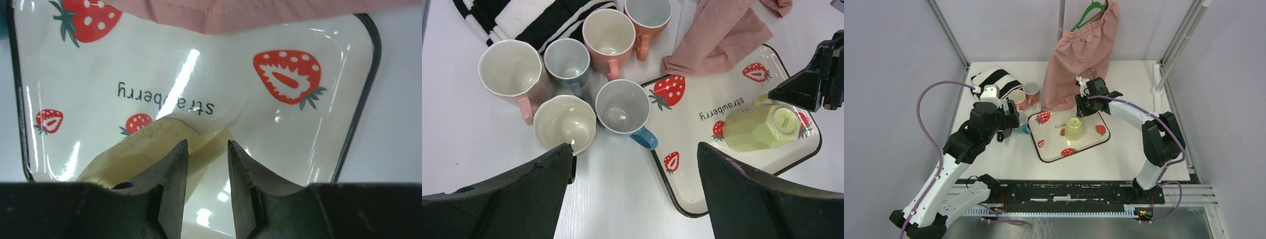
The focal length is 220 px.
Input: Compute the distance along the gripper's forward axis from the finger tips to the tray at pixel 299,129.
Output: About 3.7 cm
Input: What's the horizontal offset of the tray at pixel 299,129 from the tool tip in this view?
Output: Right by 8.3 cm
